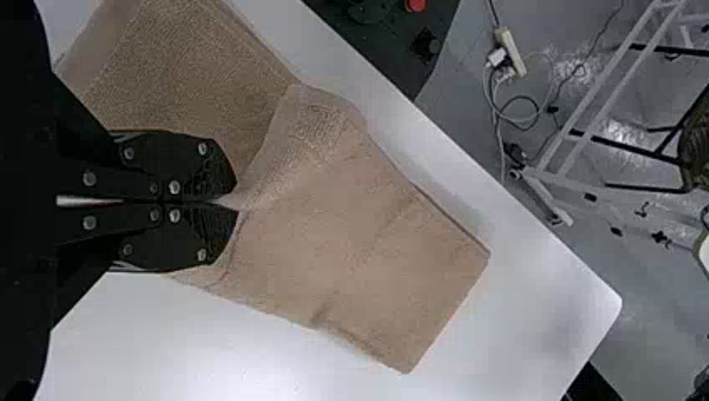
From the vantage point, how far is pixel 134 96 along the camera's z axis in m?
0.239

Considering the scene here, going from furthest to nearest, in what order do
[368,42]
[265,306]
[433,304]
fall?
[368,42]
[433,304]
[265,306]

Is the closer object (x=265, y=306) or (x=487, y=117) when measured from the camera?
(x=265, y=306)

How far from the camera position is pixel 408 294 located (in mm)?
390

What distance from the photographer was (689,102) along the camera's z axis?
2017 millimetres

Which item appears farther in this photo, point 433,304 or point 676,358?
point 676,358

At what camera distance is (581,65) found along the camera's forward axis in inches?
62.01

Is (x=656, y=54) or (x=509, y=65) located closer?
(x=509, y=65)

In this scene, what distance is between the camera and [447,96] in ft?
4.397

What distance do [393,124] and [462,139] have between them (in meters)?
1.164

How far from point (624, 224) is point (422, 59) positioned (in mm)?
1055

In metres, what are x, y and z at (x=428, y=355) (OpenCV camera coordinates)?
(0.089, 0.202, 0.468)

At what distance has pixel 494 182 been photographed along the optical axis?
16.69 inches

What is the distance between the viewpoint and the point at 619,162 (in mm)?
1934

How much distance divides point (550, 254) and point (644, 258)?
2436mm

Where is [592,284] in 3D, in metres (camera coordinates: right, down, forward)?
(0.381, 0.141, 0.589)

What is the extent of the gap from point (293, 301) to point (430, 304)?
0.163 meters

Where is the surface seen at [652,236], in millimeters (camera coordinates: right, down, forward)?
(1020, 131, 1251)

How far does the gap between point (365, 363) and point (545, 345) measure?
13.31 inches

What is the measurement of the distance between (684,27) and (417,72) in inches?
63.73

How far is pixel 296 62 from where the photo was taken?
0.289 metres

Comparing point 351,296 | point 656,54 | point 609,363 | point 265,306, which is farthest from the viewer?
point 609,363

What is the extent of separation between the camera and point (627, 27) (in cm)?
162.0
